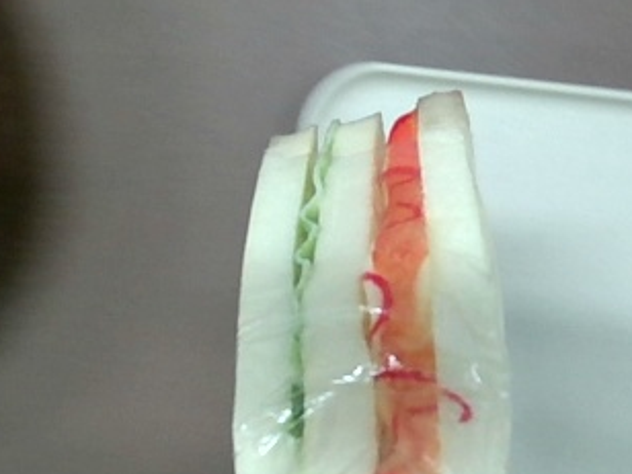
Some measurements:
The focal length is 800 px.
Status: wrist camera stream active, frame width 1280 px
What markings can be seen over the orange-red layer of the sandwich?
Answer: There are thin, curly dark red or pinkish strands over it.
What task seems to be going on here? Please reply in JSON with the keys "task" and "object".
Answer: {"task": "handling a sandwich at a tray, perhaps picking it up or setting it down", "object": "sandwich"}
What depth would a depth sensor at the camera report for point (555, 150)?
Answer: 35 centimetres.
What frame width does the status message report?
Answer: The status message reports a frame width of 1280 px.
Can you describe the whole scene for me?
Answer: A sandwich made of three slices of white bread is seen close up, with a green leafy filling in one gap and an orange-red filling in the other. It appears to be wrapped in clear plastic and overlaps a pale tray with a rounded corner. The surface around it is a plain greyish brown, and there is a dark blurry area at the left edge.
